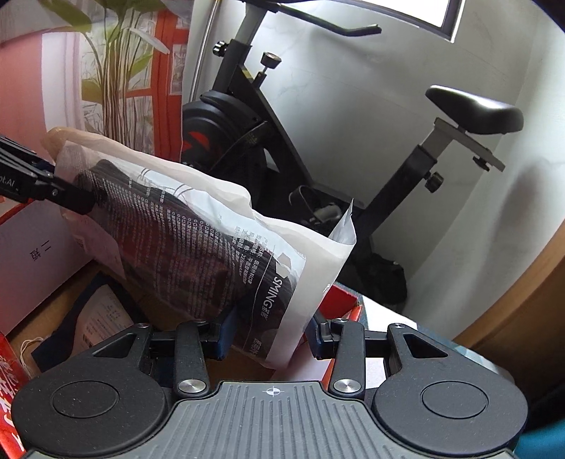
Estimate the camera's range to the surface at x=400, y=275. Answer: approx. 94.2 cm
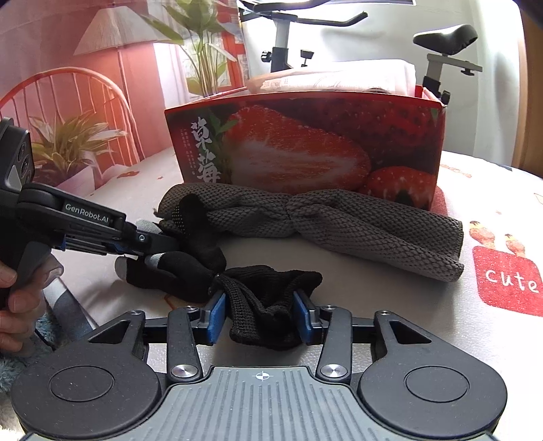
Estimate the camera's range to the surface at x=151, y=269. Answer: approx. 19.6 cm
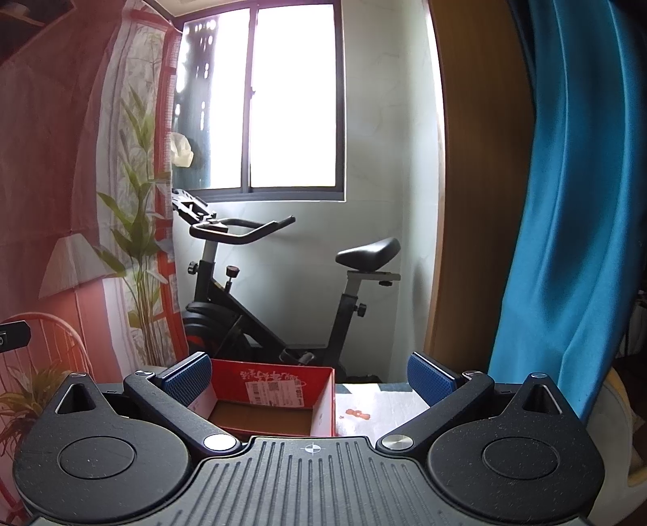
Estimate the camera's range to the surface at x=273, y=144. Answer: approx. 142.9 cm
